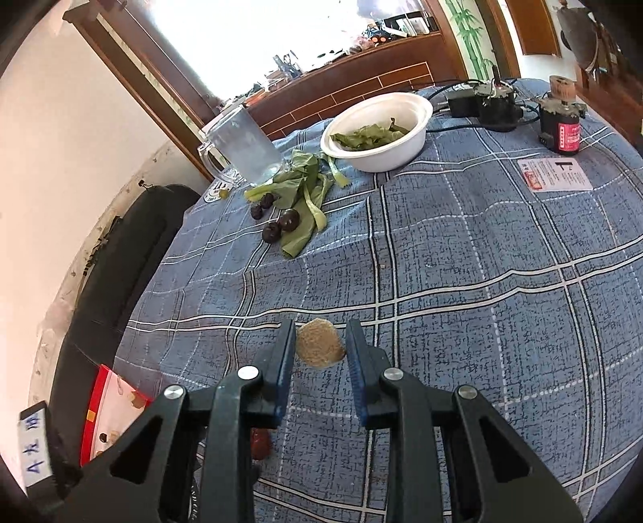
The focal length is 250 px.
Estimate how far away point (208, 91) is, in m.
1.033
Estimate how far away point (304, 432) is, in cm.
15.0
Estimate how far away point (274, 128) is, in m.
0.972
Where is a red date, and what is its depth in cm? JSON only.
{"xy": [260, 443], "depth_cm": 14.8}
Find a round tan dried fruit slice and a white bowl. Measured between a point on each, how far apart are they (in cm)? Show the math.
Round tan dried fruit slice: at (320, 342), depth ≈ 12.0 cm
White bowl: at (410, 141), depth ≈ 22.7 cm
Offset across the image ≈ 19.7 cm
Depth offset = 22.7 - 12.0 = 10.7 cm
Straight-line distance = √(offset across the image² + depth offset²) = √(19.7² + 10.7²) = 22.4 cm
